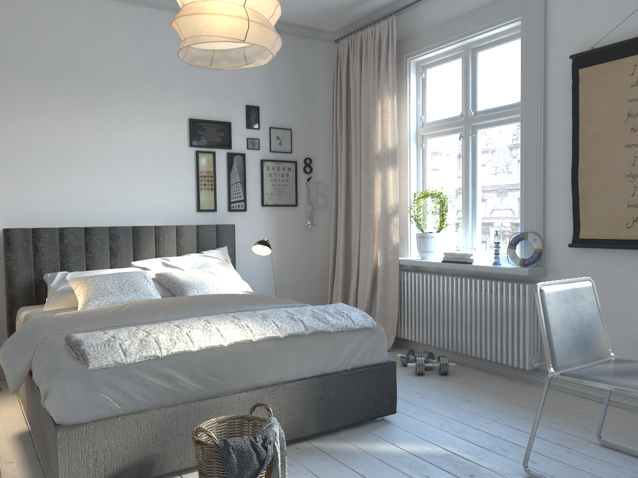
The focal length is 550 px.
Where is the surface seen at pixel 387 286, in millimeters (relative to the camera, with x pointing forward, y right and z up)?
(4468, 552, -303)

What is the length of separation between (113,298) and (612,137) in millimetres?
3051

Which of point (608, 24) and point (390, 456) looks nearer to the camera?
point (390, 456)

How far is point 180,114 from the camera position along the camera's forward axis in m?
4.48

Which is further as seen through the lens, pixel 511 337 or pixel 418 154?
pixel 418 154

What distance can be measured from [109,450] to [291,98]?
366 cm

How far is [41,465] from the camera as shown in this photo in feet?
8.09

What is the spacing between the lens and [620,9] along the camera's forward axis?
305 cm

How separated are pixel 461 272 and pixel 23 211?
318 centimetres

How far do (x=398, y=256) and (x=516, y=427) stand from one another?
1.82 m

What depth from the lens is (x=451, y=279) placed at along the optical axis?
157 inches

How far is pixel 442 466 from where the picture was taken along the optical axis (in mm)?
2382

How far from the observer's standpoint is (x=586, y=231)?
3.24 m

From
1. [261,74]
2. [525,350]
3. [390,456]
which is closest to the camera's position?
[390,456]

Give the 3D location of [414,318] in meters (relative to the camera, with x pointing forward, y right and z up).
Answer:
(4.34, 0.75, -0.54)

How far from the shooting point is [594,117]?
315cm

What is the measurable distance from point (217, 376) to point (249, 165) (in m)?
2.80

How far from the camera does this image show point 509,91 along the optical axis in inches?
151

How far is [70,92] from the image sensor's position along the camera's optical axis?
4.02m

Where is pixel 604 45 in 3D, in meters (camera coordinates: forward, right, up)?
(3.13, 1.62, 1.16)

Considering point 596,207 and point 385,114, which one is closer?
point 596,207

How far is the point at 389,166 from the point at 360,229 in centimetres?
60

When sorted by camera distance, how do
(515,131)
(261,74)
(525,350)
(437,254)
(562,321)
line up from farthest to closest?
(261,74), (437,254), (515,131), (525,350), (562,321)
